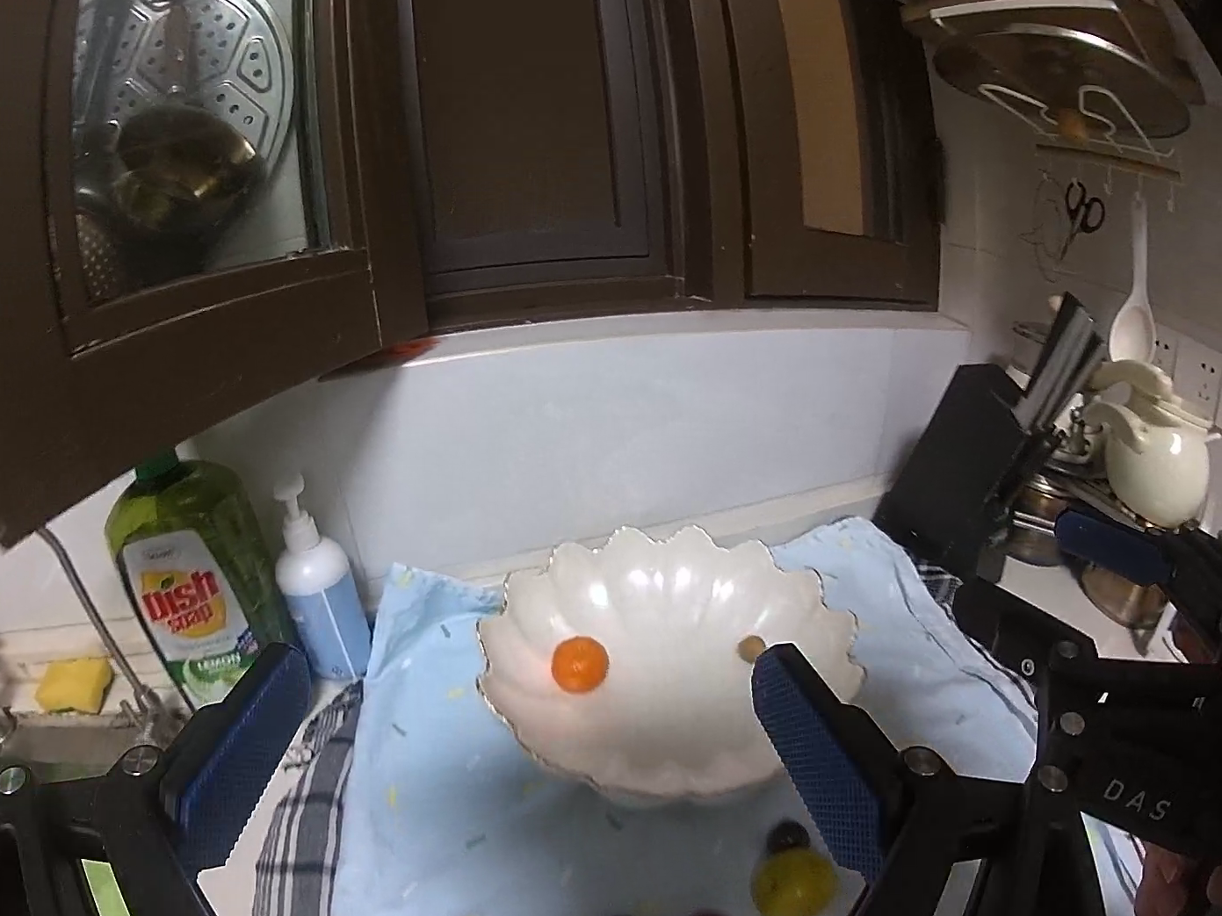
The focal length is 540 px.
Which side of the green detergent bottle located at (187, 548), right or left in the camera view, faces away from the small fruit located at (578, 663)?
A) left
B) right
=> A)
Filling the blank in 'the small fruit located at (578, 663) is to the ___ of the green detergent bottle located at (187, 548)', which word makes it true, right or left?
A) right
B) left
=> A)
